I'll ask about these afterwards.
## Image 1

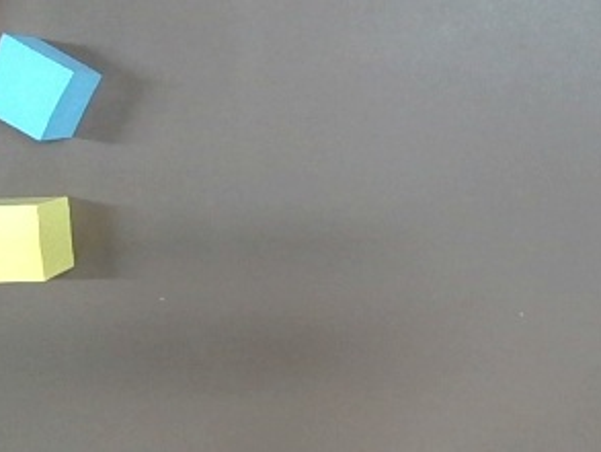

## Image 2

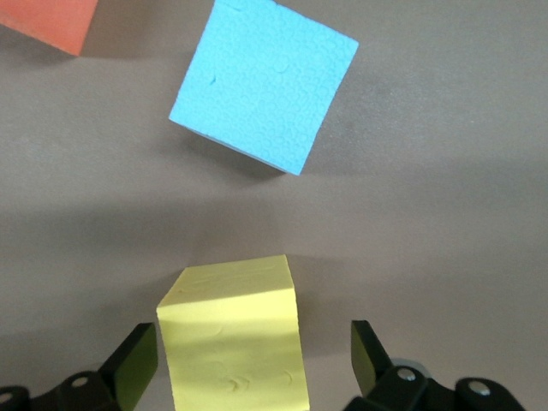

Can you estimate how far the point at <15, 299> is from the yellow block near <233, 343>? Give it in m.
0.15 metres
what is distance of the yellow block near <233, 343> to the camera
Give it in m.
0.14 metres
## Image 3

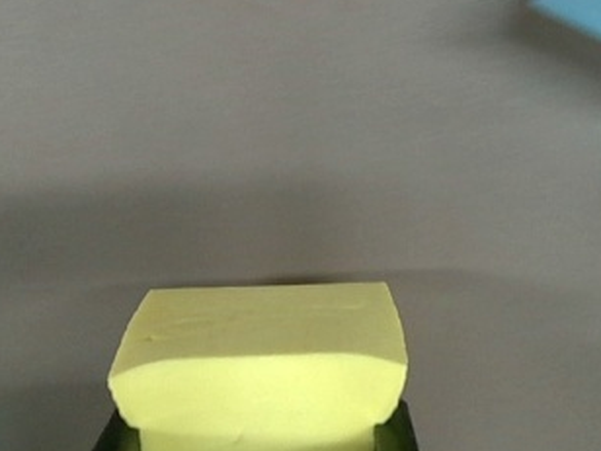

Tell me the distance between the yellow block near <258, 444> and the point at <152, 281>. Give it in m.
0.11 metres
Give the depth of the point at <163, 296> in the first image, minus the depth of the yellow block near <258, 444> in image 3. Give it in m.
0.55 metres
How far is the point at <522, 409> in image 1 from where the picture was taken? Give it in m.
0.67 metres
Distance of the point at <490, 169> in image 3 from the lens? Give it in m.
0.23 metres
